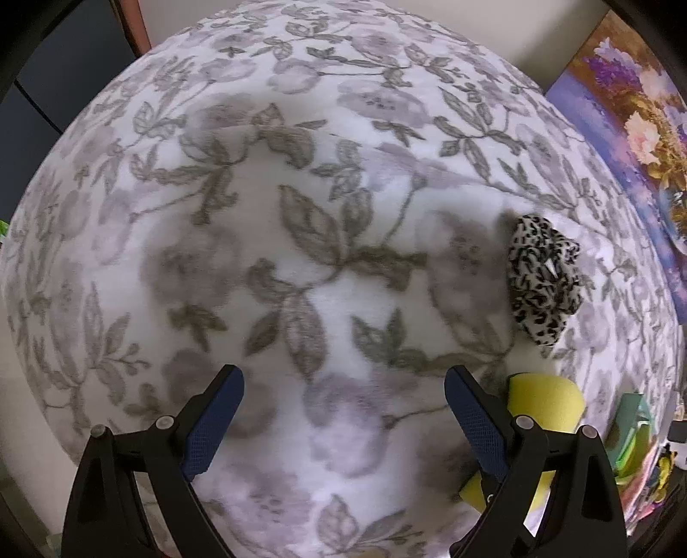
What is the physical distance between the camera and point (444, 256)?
145mm

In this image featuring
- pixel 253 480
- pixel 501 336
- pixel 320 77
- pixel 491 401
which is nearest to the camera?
pixel 491 401

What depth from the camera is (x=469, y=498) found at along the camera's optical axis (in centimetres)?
10.7

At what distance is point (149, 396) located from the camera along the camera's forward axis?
0.117 meters

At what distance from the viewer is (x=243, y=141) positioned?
14.0 centimetres

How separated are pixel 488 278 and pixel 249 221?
147mm

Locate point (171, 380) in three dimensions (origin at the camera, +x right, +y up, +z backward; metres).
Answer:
(-0.097, -0.049, -0.121)

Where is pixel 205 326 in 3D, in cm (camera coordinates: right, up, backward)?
(-7.3, -1.7, -12.8)

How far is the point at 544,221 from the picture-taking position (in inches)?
5.42

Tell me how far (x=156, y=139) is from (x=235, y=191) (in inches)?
4.09

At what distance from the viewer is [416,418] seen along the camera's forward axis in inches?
5.12

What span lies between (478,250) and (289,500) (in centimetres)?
18.9

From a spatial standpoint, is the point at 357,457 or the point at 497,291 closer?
the point at 357,457

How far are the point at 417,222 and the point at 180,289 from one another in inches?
5.62

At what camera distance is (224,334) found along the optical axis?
0.128 m

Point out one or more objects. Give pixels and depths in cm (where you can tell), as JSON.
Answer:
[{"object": "scrunchie", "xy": [543, 279], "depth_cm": 12.2}, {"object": "dark cabinet", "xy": [51, 73]}, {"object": "sponge", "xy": [545, 403], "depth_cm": 10.4}]

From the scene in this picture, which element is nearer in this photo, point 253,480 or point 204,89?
point 253,480

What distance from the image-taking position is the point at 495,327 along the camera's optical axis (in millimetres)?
142
